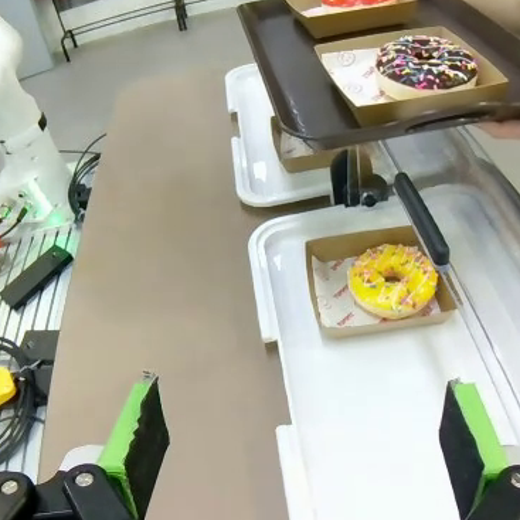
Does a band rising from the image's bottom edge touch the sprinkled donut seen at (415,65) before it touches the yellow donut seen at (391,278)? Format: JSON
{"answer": "no"}
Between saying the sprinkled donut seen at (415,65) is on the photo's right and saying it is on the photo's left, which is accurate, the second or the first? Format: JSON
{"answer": "the first"}
